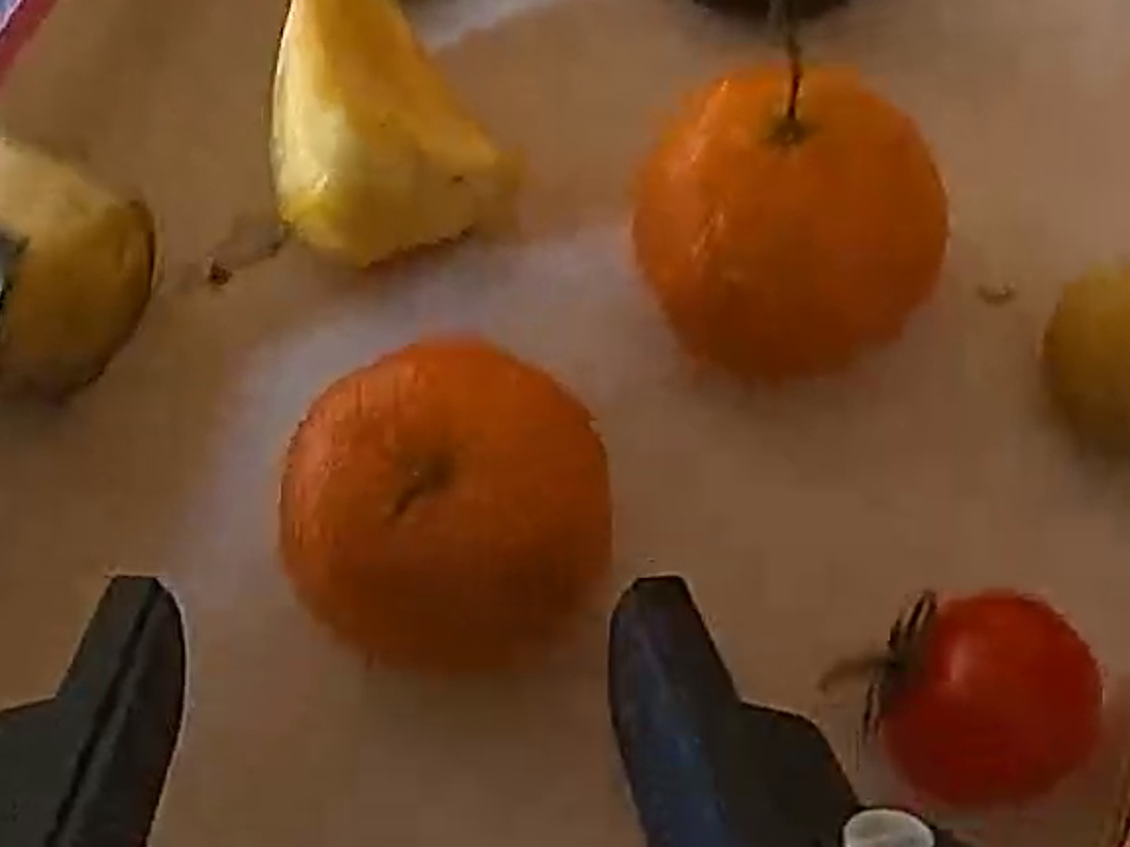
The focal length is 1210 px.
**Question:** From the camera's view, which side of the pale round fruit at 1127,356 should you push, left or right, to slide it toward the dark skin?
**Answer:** right

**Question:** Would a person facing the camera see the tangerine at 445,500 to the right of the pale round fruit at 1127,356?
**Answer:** yes

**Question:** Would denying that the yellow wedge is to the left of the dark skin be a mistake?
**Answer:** no

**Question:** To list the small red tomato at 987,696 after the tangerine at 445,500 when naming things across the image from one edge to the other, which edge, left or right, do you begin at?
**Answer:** left

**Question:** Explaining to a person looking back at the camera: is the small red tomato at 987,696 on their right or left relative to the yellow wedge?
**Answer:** left

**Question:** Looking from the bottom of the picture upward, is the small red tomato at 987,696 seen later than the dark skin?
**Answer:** no

